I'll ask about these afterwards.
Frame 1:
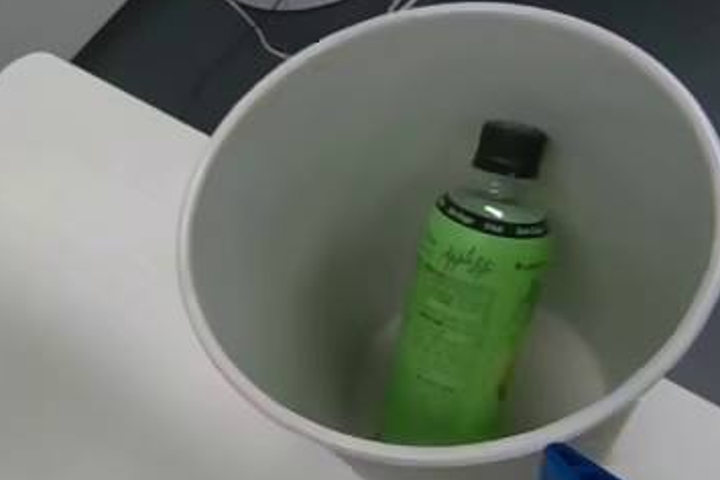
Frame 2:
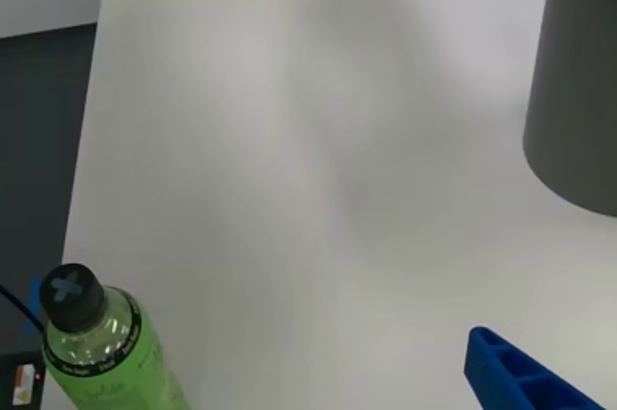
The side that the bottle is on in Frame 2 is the left.
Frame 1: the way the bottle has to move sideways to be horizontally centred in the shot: left.
